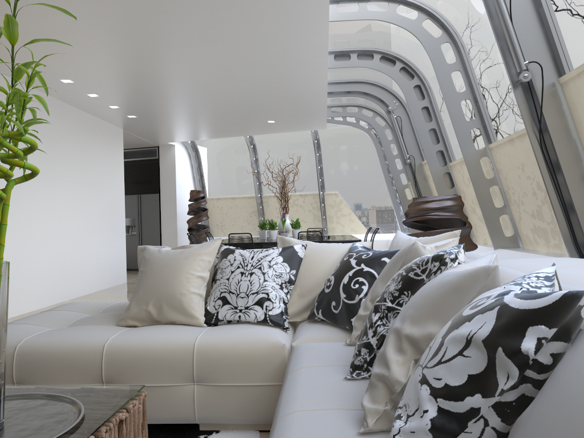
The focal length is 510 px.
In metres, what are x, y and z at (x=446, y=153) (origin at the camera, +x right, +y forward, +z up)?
(1.98, 6.45, 0.83)

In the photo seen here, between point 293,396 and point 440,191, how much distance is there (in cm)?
523

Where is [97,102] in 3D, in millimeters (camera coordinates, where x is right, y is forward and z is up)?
(-2882, 7484, 1726)

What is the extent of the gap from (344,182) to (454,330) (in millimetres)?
10692

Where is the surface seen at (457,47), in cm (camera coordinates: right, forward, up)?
(162, 494, 167)

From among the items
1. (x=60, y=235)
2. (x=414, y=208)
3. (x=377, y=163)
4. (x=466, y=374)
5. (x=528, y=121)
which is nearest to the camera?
(x=466, y=374)

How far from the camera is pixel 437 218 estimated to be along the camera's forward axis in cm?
408

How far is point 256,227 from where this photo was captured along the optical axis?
12506mm

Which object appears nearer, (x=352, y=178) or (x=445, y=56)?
(x=445, y=56)

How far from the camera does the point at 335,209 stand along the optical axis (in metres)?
11.8

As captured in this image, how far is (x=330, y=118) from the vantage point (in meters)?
10.2

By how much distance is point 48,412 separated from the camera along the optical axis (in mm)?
1703

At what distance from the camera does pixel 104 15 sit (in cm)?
443

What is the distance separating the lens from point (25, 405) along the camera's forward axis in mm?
1776

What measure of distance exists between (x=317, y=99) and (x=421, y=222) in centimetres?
370

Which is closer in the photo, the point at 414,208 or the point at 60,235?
the point at 414,208

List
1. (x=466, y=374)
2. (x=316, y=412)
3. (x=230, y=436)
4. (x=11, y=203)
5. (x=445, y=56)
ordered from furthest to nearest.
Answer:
(x=11, y=203) → (x=445, y=56) → (x=230, y=436) → (x=316, y=412) → (x=466, y=374)

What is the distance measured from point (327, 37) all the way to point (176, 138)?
6342 mm

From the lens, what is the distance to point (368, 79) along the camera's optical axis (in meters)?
7.86

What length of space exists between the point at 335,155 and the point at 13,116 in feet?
22.6

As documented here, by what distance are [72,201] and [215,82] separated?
293cm

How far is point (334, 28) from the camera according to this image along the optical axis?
19.0 ft

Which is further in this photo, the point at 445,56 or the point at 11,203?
the point at 11,203
